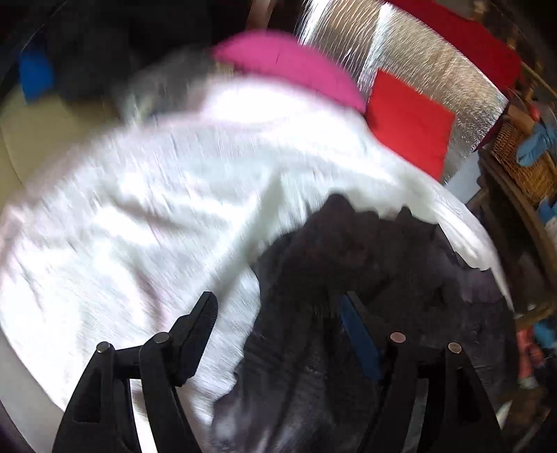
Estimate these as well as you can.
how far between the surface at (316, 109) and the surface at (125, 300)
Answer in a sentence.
The vector from the surface at (316, 109) to the surface at (125, 300) has a length of 22.2 inches.

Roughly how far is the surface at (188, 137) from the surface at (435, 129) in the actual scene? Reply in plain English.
Straight-line distance, the surface at (188, 137) to the surface at (435, 129): 35.5 inches.

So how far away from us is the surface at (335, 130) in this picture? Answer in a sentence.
From the lens, the surface at (335, 130) is about 18.9 inches away.

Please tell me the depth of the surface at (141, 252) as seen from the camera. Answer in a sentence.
The camera is separated from the surface at (141, 252) by 7.2 inches.

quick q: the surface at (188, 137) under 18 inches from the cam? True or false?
True.

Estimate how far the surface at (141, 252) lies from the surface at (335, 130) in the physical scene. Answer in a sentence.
A straight line from the surface at (335, 130) to the surface at (141, 252) would be 19.8 inches long.

